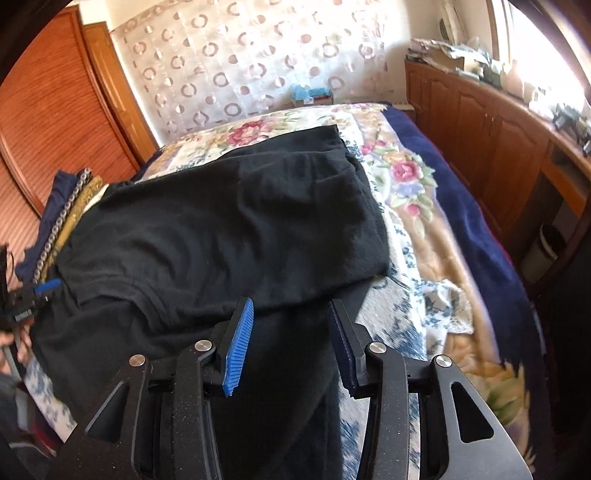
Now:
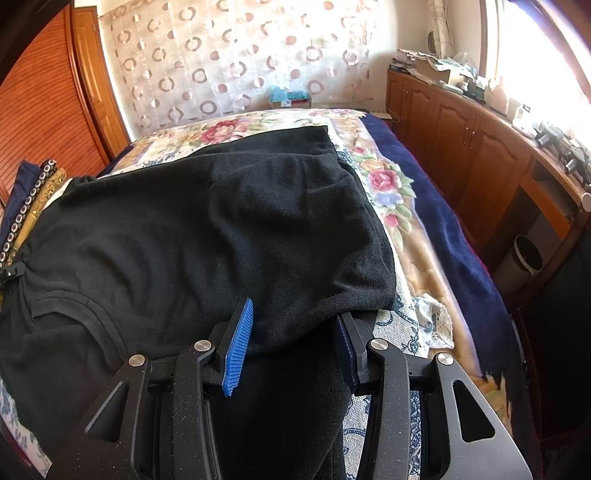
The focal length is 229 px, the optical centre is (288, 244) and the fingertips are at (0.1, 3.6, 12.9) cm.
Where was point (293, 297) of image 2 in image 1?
[304, 268]
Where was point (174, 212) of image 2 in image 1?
[209, 207]
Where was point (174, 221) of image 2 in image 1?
[207, 212]
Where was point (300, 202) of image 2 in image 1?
[309, 190]
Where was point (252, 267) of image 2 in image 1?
[271, 243]
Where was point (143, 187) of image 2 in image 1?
[178, 187]
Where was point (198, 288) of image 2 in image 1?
[228, 262]
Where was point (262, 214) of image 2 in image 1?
[279, 201]
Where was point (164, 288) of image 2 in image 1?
[201, 264]
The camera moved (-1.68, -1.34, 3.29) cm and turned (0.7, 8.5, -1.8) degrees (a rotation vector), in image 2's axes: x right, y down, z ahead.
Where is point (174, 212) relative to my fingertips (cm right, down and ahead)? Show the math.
Same point in image 1: (209, 207)
Lens distortion: small
With the camera's turn undone = (209, 207) rotated by (-0.7, -8.5, 1.8) degrees = (170, 204)
Parallax in y = 204 - 212 = -8 px, too small to triangulate
Estimated depth ≈ 18.0 cm
Right of the camera ≈ -9.9 cm
Down from the camera ≈ -2.8 cm
From the fingertips = (right, down, depth) - fingertips = (-9.9, -2.8, 18.0) - (0.1, 3.6, 12.9) = (-10.0, -6.4, 5.1) cm
Is that point where the fingertips would close? no
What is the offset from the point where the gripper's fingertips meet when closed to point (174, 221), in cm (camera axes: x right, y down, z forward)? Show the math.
Same point in image 1: (207, 212)
Lens distortion: small
With the camera's turn undone = (207, 212) rotated by (-0.7, -8.5, 1.8) degrees = (168, 210)
Parallax in y = 210 - 221 = -11 px
Pixels from centre = 210 - 244 = -34 px
Depth = (focal length * move down - pixels from centre * move ahead) / parallax = (229 * (-1.34) - (-34) * 3.29) / (-11) = (-306.86 - (-111.86)) / (-11) = -195 / (-11) = 17.7 cm
Right of the camera ≈ -9.8 cm
Down from the camera ≈ -2.0 cm
From the fingertips = (right, down, depth) - fingertips = (-9.8, -2.0, 17.7) - (0.1, 3.6, 12.9) = (-9.9, -5.6, 4.8) cm
Is that point where the fingertips would close? no
